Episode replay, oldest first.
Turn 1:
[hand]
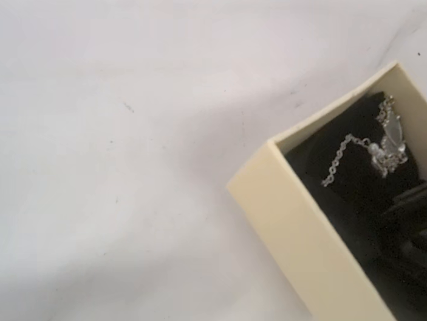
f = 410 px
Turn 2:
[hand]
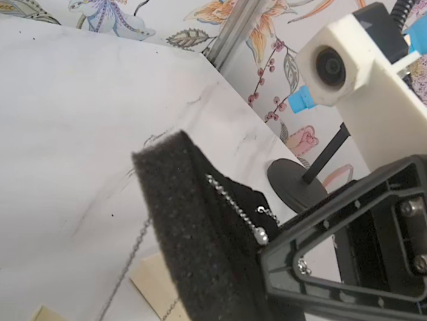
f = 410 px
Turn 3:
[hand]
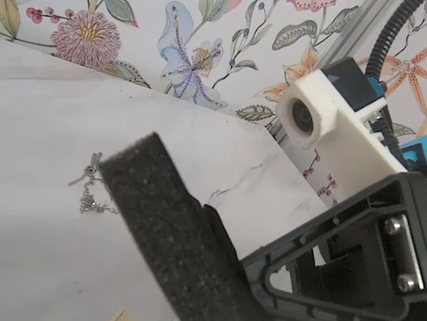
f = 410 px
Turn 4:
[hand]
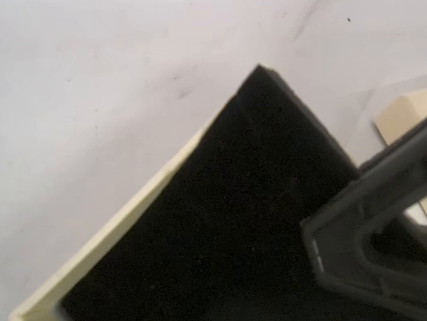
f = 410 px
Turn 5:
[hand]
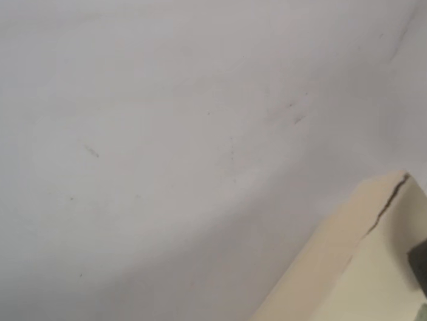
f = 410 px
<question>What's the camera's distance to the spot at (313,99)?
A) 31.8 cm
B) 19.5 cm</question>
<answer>B</answer>
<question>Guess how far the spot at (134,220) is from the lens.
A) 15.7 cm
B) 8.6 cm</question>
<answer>A</answer>
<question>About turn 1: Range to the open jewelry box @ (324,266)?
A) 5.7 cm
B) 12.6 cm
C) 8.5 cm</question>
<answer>B</answer>
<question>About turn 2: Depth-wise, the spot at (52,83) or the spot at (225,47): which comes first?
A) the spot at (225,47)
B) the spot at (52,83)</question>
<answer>B</answer>
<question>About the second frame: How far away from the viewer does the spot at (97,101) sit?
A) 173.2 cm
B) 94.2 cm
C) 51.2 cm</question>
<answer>C</answer>
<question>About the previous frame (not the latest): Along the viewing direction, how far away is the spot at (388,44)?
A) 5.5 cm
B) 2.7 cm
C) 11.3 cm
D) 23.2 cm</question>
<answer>D</answer>
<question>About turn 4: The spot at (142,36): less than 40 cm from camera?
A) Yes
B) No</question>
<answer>A</answer>
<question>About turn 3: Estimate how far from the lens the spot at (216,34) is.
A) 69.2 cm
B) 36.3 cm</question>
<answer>A</answer>
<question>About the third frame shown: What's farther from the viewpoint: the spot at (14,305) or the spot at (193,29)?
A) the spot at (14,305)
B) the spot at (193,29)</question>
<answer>B</answer>
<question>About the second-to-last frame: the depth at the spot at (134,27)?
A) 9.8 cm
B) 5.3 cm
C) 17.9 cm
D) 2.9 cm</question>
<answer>C</answer>
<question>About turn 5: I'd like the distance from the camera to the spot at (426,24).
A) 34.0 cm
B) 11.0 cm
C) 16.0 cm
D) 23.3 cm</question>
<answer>D</answer>
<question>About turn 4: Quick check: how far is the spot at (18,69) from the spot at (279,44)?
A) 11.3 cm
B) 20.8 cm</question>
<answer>A</answer>
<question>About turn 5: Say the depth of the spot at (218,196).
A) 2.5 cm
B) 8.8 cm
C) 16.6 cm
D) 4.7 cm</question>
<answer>C</answer>
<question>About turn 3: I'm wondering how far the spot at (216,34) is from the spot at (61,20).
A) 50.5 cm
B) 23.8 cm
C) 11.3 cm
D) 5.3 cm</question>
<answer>B</answer>
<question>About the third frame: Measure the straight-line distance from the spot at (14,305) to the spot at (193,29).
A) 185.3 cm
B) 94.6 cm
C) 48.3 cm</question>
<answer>C</answer>
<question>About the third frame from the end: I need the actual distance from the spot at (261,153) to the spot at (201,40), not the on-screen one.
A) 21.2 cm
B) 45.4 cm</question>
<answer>A</answer>
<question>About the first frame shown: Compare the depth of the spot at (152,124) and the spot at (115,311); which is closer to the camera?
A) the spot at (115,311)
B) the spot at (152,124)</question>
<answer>A</answer>
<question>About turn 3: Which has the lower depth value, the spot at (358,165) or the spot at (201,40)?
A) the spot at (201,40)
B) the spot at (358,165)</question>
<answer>B</answer>
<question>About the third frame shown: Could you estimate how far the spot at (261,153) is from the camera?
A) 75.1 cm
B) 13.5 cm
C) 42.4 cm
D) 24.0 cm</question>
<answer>A</answer>
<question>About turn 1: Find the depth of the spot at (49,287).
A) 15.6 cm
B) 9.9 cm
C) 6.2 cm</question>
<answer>A</answer>
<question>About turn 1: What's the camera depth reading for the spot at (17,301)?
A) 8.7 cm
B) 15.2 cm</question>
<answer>B</answer>
